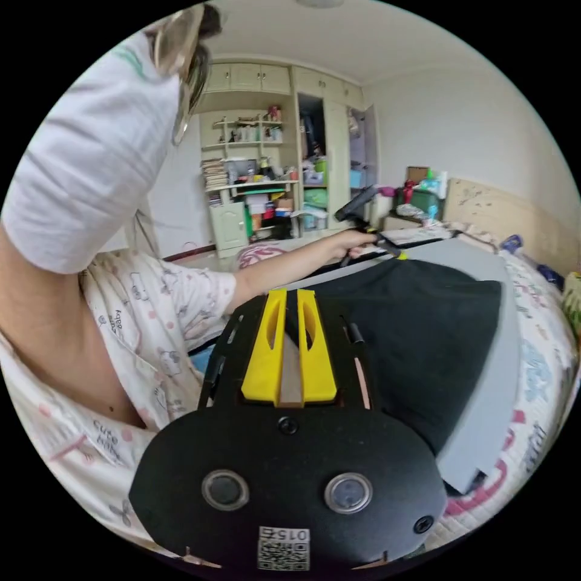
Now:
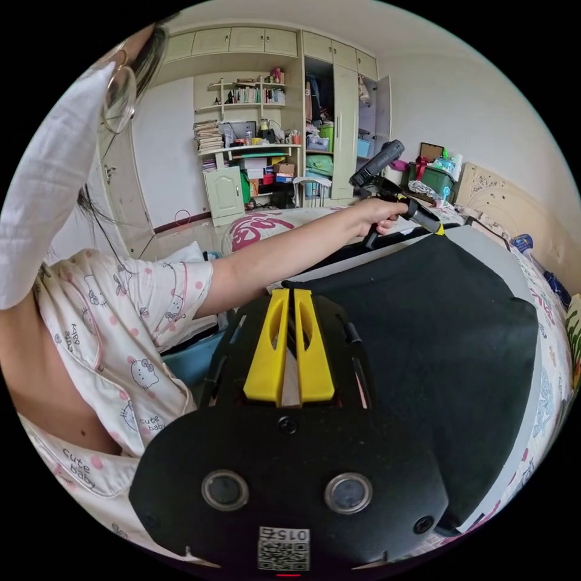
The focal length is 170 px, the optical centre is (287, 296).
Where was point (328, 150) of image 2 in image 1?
[323, 184]
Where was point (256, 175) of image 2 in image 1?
[258, 210]
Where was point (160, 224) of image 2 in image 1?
[168, 254]
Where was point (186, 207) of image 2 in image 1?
[193, 239]
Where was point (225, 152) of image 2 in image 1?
[230, 189]
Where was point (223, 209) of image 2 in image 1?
[228, 241]
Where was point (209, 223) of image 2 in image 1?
[215, 255]
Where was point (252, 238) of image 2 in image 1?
[254, 262]
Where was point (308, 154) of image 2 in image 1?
[305, 188]
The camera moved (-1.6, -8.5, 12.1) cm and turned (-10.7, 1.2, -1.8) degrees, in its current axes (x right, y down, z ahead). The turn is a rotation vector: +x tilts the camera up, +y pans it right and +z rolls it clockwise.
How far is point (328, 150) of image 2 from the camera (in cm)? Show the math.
Same point in image 1: (323, 184)
Lens distortion: too large to triangulate
Depth by eye ≈ 256.9 cm
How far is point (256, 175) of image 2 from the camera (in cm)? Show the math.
Same point in image 1: (258, 210)
Lens distortion: too large to triangulate
Depth by eye ≈ 276.5 cm
